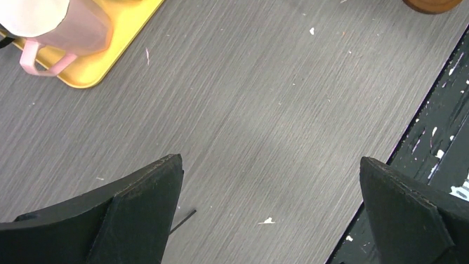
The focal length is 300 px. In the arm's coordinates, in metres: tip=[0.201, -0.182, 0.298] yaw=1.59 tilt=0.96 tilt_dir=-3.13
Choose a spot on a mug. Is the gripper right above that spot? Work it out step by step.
Mug: pixel (46, 12)
Going straight down, the gripper lands at: (271, 154)
Gap right in the picture ≈ -0.241 m
Gap up in the picture ≈ 0.154 m
Picture right, in the arm's axes = (cos(yaw), sin(yaw)) = (cos(1.59), sin(1.59)) = (-0.019, 1.000)
Picture up, in the arm's axes = (-sin(yaw), cos(yaw)) = (-1.000, -0.019)
Move = gap right × picture right + gap up × picture up = -0.241 × (-0.019, 1.000) + 0.154 × (-1.000, -0.019) = (-0.149, -0.244) m
New position = tip + move = (0.201, -0.182) + (-0.149, -0.244) = (0.052, -0.426) m
Distance to move = √((-0.149)² + (-0.244)²) = 0.286 m
Lined up (within 0.02 m)? 0.286 ≥ 0.02, so no
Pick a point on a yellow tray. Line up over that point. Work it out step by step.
Yellow tray: pixel (129, 12)
Going straight down, the gripper lands at: (271, 154)
Gap right in the picture ≈ -0.205 m
Gap up in the picture ≈ 0.205 m
Picture right, in the arm's axes = (cos(yaw), sin(yaw)) = (cos(1.59), sin(1.59)) = (-0.019, 1.000)
Picture up, in the arm's axes = (-sin(yaw), cos(yaw)) = (-1.000, -0.019)
Move = gap right × picture right + gap up × picture up = -0.205 × (-0.019, 1.000) + 0.205 × (-1.000, -0.019) = (-0.201, -0.209) m
New position = tip + move = (0.201, -0.182) + (-0.201, -0.209) = (0.000, -0.391) m
Distance to move = √((-0.201)² + (-0.209)²) = 0.290 m
Already lined up (within 0.02 m)? 0.290 ≥ 0.02, so no
